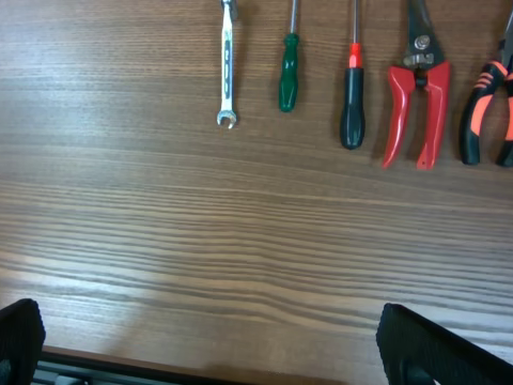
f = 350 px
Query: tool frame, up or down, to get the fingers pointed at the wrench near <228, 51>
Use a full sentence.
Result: In the gripper's own frame, the vertical direction toward the wrench near <228, 51> is up.
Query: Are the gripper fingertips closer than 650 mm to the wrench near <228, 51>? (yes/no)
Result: Yes.
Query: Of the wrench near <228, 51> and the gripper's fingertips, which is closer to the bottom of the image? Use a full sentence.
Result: The gripper's fingertips are nearer the bottom of the image than the wrench near <228, 51>.
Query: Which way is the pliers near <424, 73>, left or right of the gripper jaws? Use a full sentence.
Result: Compared with the jaws, the pliers near <424, 73> is off to the right.
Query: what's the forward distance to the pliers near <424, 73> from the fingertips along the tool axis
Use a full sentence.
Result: Moving straight along its axis, the tool tip reaches the level of the pliers near <424, 73> after 26.5 cm.
